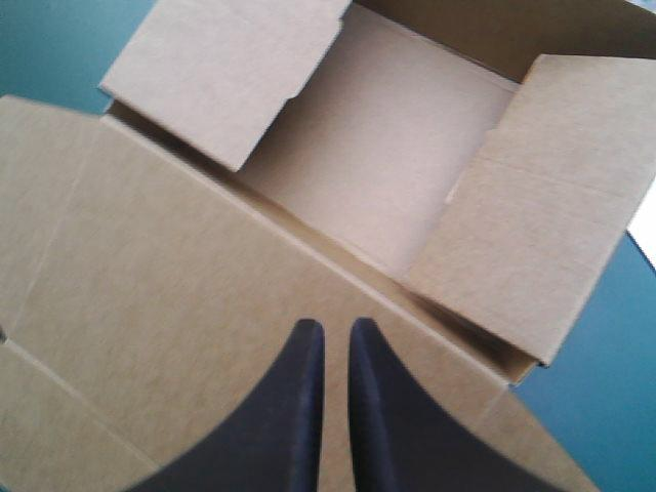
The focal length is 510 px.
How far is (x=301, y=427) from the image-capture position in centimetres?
7.6

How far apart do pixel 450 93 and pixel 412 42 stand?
0.168 feet

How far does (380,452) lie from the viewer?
0.069 meters

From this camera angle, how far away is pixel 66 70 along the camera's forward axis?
440mm

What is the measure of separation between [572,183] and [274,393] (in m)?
0.220

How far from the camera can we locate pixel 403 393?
0.085 metres

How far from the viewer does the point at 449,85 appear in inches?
14.83

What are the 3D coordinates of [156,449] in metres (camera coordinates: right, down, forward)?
(-0.106, 0.141, 0.318)

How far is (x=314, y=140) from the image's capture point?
1.260 ft

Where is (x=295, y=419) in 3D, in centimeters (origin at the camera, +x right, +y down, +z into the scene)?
(-0.5, 3.0, 7.7)

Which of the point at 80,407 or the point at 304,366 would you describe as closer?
the point at 304,366

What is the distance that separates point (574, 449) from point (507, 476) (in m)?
0.318

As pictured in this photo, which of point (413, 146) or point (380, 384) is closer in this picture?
point (380, 384)

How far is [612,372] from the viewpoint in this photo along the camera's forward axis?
333 millimetres

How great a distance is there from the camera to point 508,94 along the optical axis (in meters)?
0.369

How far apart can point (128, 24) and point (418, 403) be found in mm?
448

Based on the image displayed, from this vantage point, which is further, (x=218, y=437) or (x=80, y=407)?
(x=80, y=407)

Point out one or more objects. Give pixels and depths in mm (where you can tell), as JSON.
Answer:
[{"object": "flat lid", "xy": [174, 298]}, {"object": "open tray floor", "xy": [380, 173], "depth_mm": 371}]
